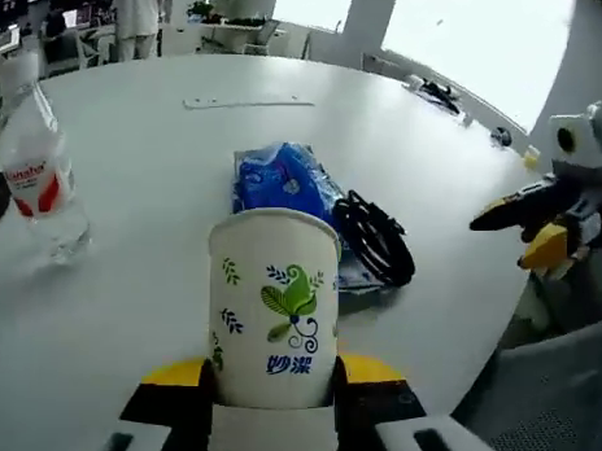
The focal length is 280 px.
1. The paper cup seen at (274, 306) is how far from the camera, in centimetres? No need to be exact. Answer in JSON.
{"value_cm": 10}
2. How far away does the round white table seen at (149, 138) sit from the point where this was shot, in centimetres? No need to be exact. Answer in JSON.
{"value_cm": 34}
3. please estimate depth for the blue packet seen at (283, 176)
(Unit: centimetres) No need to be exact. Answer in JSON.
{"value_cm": 29}
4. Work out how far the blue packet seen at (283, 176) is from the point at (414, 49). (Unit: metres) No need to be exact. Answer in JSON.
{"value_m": 2.90}
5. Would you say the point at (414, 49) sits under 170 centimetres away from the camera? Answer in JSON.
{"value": false}
